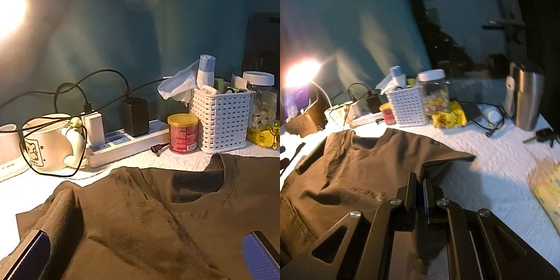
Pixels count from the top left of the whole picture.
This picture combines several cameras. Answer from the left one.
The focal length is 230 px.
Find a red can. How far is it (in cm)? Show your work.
Location: (183, 133)
Edges: (182, 113), (186, 154)
Span in pixels = √((186 - 182)² + (154 - 113)²) = 41 px
Actual span ≈ 7.7 cm
Depth = focal length · actual span / span in pixels = 230 · 7.7 / 41 = 43.2 cm
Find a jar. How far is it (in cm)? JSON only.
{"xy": [260, 100], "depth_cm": 38.7}
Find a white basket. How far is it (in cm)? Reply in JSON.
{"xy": [223, 122], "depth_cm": 38.8}
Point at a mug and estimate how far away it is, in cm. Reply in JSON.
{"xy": [48, 145], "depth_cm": 36.7}
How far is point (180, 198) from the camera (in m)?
0.302
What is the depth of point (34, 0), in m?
0.264
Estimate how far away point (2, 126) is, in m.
0.400
